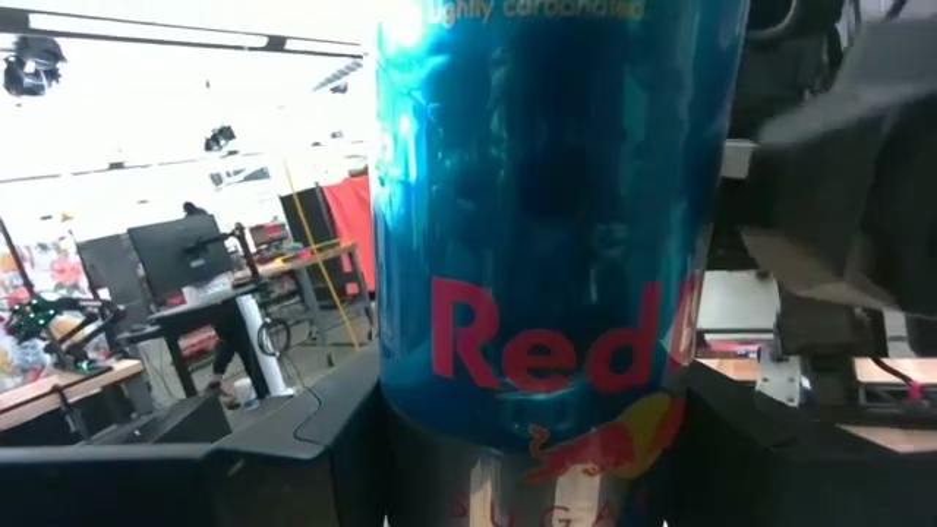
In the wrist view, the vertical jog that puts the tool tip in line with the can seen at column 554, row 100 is 55 mm up.
